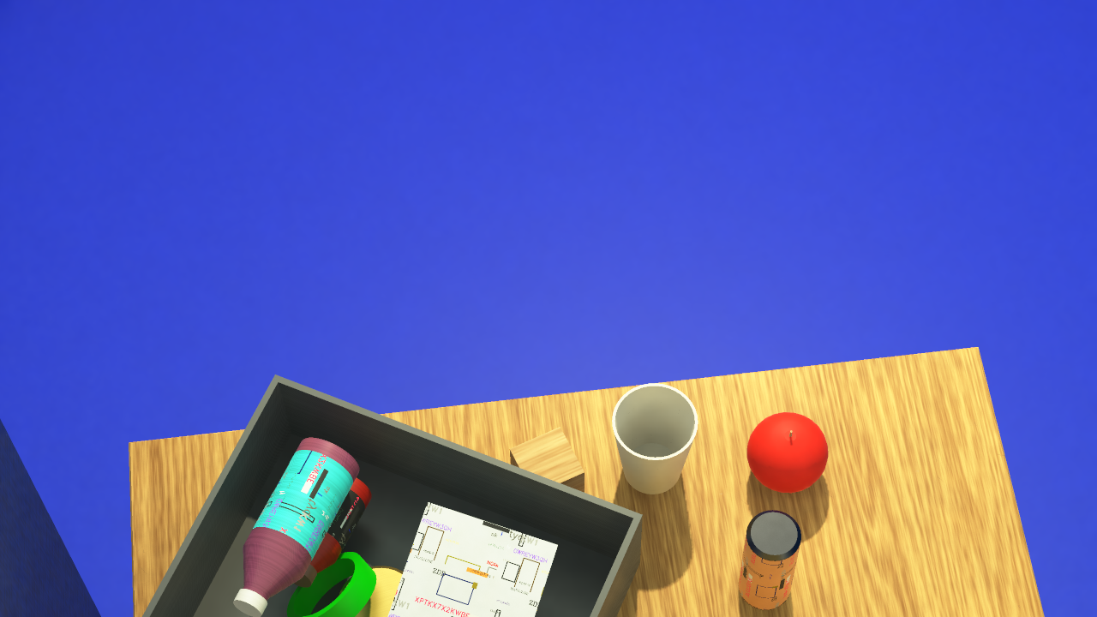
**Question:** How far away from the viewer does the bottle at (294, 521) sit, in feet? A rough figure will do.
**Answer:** about 7 ft

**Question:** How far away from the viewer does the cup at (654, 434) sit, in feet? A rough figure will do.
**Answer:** about 8 ft

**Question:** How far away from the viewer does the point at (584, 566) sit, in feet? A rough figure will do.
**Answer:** about 7 ft

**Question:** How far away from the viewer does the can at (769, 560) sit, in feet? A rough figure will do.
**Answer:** about 7 ft

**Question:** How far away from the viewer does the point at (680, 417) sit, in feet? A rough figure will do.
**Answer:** about 7 ft

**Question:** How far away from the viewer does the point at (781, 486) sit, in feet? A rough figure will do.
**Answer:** about 7 ft

